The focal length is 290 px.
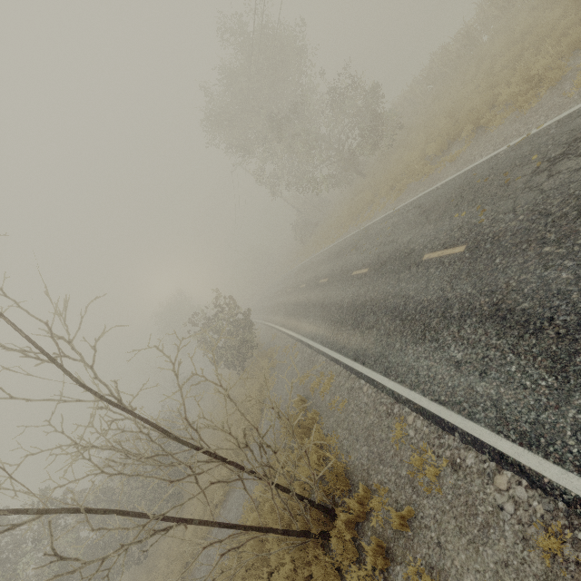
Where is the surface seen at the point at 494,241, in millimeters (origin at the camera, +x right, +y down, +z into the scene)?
(4275, -1038, 6094)

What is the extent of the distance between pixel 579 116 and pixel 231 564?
14323 millimetres

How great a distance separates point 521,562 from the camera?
322cm

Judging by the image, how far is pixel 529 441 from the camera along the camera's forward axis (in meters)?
3.63

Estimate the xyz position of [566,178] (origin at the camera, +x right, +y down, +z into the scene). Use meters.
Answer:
(5.09, -2.07, 5.37)

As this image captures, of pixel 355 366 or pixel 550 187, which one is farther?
pixel 355 366

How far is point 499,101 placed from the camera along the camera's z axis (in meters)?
10.1

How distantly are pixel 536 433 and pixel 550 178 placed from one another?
4.95 m

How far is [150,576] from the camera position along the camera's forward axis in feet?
48.2

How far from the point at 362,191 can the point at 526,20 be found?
442 inches

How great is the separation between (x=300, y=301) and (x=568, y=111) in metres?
15.0

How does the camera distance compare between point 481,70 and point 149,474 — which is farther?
point 149,474

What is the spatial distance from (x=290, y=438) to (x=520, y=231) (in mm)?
8386

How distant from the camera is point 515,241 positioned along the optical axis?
5.58 metres

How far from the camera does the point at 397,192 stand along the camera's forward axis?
14727 millimetres

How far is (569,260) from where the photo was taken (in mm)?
4395

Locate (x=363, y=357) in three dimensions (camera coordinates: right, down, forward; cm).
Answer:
(211, 192, 838)

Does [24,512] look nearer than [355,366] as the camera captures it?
Yes

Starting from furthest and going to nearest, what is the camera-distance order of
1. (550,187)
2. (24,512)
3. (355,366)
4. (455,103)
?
1. (455,103)
2. (355,366)
3. (550,187)
4. (24,512)

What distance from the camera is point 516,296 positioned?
488 cm

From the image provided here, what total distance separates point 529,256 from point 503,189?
268 cm

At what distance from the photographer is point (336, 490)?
6156 millimetres

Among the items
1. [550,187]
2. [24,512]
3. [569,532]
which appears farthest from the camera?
[550,187]
